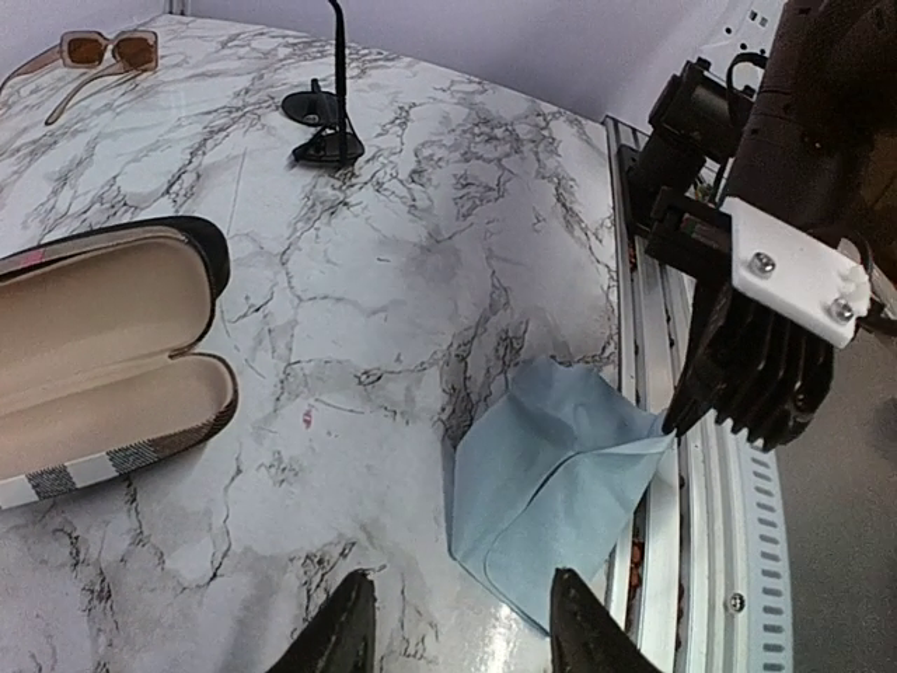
[request] Tell me the horizontal and vertical moves to align the end effector with the brown case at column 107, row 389. A rough figure will do. Use a full sentence.
[reply] Pointing the fingers straight at the brown case calls for a shift of 150 mm left and 3 mm up.
[request] Compute the distance between the fingertips and the light blue cloth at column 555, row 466. A rough figure will do. Use a full sentence.
[reply] The straight-line distance between the gripper tips and the light blue cloth is 117 mm.
[request] What is the depth gap between the gripper fingertips and the brown case, along the approach direction only? A rough figure will do. Use a full sentence.
[reply] Looking down the gripper's axis, the fingertips are behind the brown case by 78 mm.
